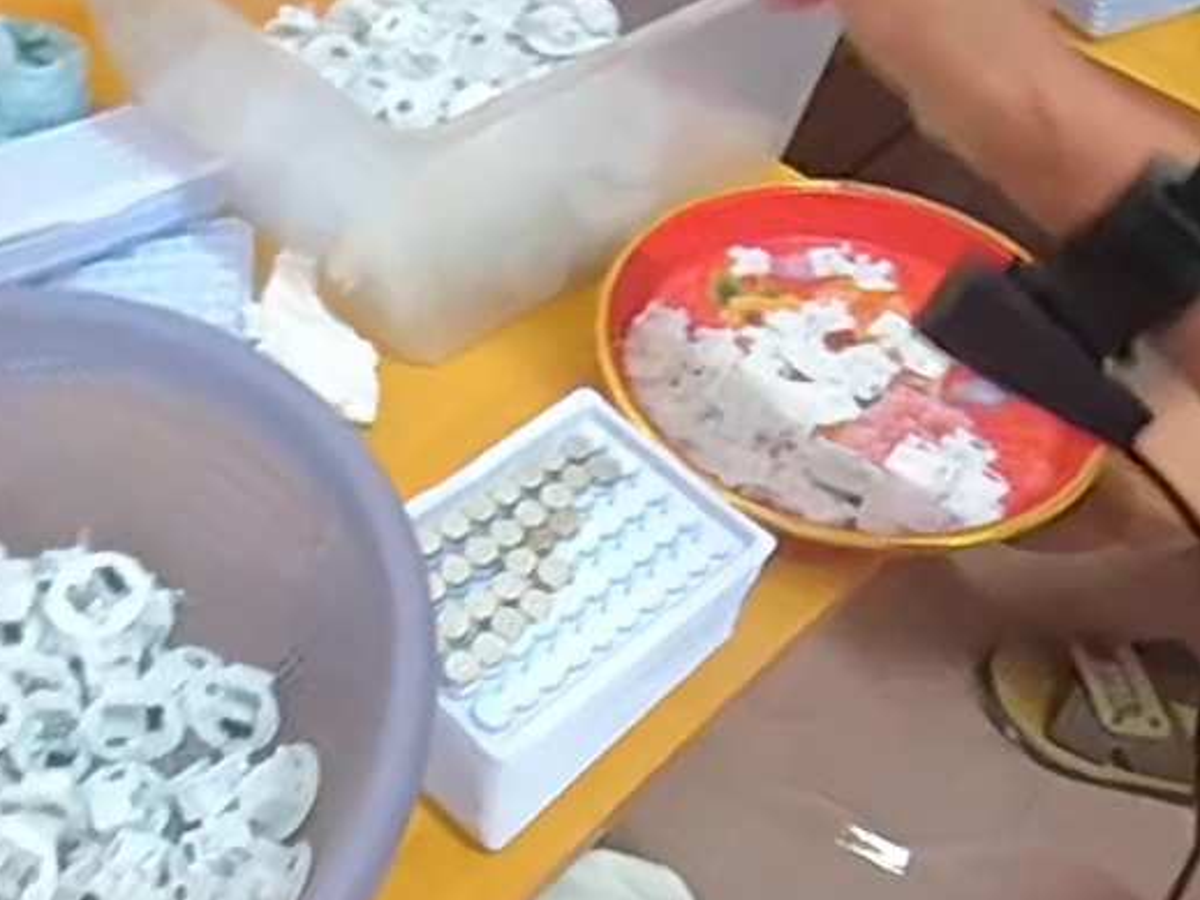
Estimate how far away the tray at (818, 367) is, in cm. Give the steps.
Edge pixels: (648, 432), (1080, 432)
True size ≈ 19.4 cm
Size in pixels = 1080 − 648 = 432 px
Focal length ≈ 1340 px
Distance = focal length × true size / size in pixels = 1340 × 19.4 / 432 = 60.2 cm
